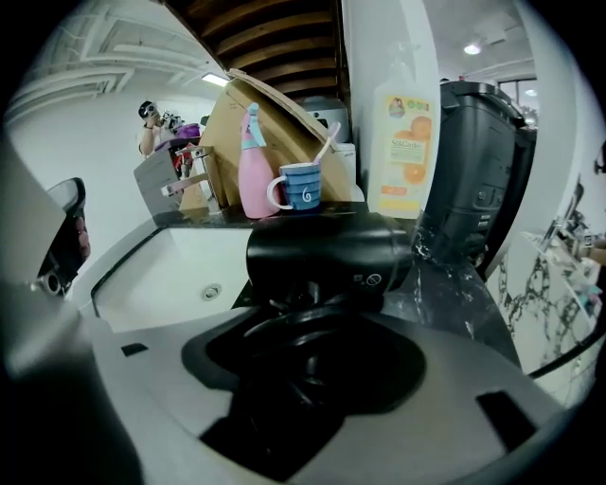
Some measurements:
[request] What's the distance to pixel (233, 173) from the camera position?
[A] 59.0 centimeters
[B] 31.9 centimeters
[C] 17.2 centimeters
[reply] [B] 31.9 centimeters
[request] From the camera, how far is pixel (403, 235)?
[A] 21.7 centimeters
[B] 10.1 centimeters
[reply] [B] 10.1 centimeters
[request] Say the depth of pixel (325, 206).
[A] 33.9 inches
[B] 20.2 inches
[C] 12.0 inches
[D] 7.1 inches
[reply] [C] 12.0 inches
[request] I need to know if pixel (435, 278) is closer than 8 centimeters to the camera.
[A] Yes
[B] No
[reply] [B] No
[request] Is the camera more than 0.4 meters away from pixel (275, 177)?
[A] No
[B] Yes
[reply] [A] No
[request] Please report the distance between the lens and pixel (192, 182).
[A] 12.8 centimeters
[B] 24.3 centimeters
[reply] [B] 24.3 centimeters
